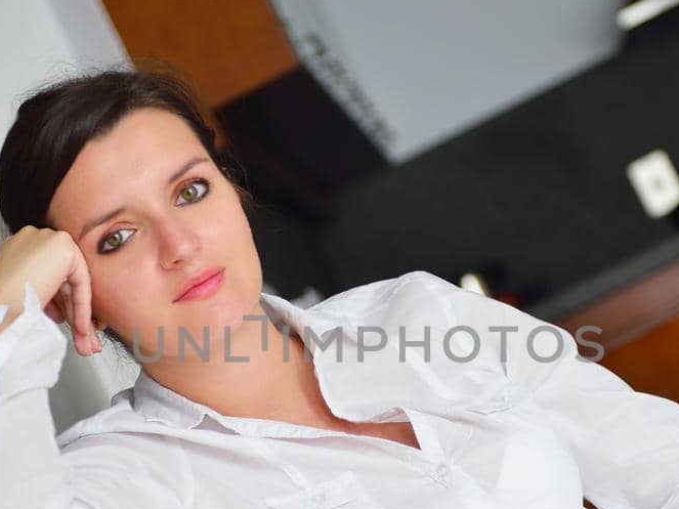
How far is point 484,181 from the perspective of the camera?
5369 millimetres

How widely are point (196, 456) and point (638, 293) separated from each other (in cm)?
190

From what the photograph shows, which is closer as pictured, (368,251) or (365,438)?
(365,438)

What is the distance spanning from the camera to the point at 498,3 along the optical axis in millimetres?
5461

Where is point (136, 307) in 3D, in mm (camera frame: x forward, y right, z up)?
(1472, -213, -56)

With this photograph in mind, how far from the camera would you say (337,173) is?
523cm

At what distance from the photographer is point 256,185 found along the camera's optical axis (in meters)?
4.24

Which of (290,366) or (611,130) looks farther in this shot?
(611,130)

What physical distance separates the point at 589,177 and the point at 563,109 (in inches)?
11.2

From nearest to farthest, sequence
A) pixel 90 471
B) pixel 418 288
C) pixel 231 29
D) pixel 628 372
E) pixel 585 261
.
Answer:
pixel 90 471, pixel 418 288, pixel 628 372, pixel 231 29, pixel 585 261

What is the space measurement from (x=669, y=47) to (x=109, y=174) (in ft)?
13.5

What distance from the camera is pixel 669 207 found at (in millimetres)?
5198

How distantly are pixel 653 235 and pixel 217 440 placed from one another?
13.5 feet

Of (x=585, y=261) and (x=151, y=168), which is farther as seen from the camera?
(x=585, y=261)

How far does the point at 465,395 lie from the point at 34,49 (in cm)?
158

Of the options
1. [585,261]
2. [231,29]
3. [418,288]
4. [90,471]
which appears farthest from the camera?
[585,261]

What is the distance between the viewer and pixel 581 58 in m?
5.38

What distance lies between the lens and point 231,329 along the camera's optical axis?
1.50 m

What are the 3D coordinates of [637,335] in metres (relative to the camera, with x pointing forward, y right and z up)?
(2.71, 0.58, -0.16)

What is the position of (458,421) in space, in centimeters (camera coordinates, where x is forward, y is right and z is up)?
(146, 12, -18)

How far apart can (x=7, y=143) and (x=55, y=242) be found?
207 millimetres

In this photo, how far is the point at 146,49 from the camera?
12.1 feet

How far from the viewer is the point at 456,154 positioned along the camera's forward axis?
5.41m
